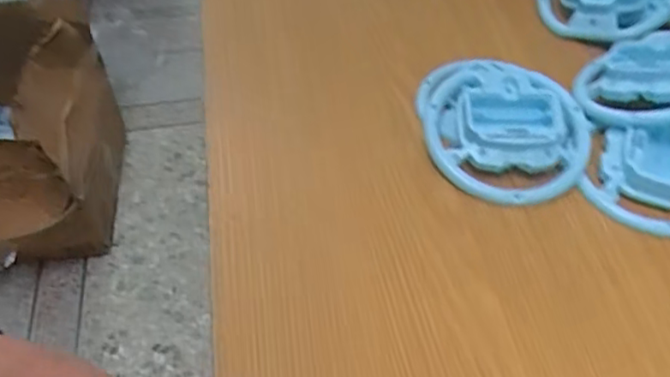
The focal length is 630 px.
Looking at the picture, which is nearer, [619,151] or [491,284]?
[491,284]

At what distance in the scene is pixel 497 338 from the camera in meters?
0.322

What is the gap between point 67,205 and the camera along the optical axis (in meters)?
1.213

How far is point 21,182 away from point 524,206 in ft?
3.373

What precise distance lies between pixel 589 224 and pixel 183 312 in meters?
0.990

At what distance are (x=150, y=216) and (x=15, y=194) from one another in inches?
12.88

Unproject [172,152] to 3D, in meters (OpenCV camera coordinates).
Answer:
(-0.426, -0.095, 1.644)

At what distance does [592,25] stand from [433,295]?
28.5cm

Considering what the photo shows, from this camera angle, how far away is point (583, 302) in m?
0.336

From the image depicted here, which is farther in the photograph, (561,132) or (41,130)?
(41,130)

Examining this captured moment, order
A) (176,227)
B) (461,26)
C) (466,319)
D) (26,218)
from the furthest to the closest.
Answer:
(176,227), (26,218), (461,26), (466,319)

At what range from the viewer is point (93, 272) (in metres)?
1.332

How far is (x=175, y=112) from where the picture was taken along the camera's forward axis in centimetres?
177.9

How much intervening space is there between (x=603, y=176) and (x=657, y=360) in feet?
0.400

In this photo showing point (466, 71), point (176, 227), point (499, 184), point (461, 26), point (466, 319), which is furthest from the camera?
point (176, 227)

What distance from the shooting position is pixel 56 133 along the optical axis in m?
1.274

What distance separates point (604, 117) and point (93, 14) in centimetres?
196.9

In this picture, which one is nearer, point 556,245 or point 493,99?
point 556,245

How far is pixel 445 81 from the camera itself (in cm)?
42.9

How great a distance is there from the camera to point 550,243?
366 mm

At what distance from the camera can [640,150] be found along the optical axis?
393 millimetres

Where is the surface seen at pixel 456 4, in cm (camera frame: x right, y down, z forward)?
(9.5, -14.4, 49.1)

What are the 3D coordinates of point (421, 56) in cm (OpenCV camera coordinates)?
(6.8, -10.4, 49.6)
